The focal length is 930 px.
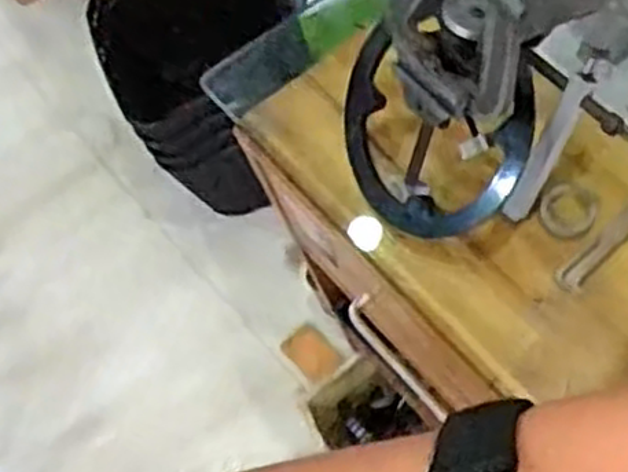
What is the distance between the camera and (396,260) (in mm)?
730

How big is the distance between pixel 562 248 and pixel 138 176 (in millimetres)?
1359

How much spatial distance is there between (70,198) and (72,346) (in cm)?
41.2

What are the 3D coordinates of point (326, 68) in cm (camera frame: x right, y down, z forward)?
(1.5, -15.0, 85.4)

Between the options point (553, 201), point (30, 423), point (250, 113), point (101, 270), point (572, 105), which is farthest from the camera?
point (101, 270)

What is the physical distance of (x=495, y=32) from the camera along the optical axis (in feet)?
1.93

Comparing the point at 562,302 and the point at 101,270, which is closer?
the point at 562,302

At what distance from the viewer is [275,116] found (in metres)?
0.85

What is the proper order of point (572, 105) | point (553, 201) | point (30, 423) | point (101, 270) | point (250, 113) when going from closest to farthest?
point (572, 105)
point (553, 201)
point (250, 113)
point (30, 423)
point (101, 270)

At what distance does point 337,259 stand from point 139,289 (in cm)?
103.8

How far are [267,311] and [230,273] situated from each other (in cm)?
9.9

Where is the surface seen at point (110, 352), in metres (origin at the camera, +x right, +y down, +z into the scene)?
(-0.306, 0.187, 1.601)

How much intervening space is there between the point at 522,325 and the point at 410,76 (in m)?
0.21

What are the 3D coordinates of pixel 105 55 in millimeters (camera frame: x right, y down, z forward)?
(-316, -287, 1613)

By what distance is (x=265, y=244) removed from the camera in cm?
172.4

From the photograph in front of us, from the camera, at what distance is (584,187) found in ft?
2.39

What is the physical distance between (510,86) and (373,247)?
193mm

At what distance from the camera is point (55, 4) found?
84.15 inches

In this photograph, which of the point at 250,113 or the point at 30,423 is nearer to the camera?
the point at 250,113

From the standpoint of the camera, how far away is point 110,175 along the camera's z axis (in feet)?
6.45

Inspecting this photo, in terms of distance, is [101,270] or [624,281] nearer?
[624,281]

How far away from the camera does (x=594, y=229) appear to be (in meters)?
0.70

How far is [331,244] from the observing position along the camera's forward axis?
2.771 feet
